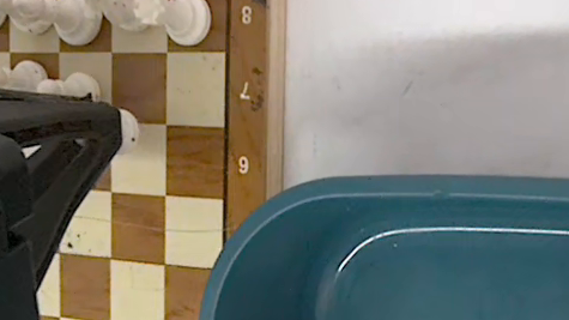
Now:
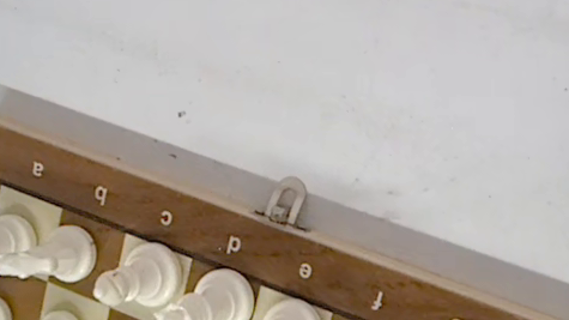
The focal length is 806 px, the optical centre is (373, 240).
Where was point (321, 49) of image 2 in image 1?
out of view
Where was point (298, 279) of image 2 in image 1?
out of view
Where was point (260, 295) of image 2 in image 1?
out of view
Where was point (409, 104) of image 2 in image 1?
out of view
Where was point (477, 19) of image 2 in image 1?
out of view
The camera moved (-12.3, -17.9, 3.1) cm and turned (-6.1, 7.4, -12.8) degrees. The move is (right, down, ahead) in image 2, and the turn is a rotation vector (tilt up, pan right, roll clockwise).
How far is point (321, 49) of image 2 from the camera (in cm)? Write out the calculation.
Same point in image 1: out of view, so can't triangulate
Estimated depth: about 26.5 cm
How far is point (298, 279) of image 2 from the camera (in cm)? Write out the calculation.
Same point in image 1: out of view, so can't triangulate
Estimated depth: about 26.0 cm
